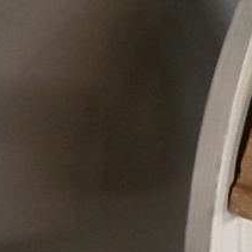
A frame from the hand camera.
**Question:** Let me know the depth of the point at (133, 91).
a: 14.5 cm b: 7.7 cm c: 27.3 cm
**Answer:** c

**Question:** Which one is closer up, the point at (50, 105) or the point at (164, 200)?
a: the point at (50, 105) b: the point at (164, 200)
**Answer:** a

**Question:** What is the distance between the point at (164, 200) and the point at (18, 192), measured point to point?
a: 15.6 cm b: 10.3 cm
**Answer:** b

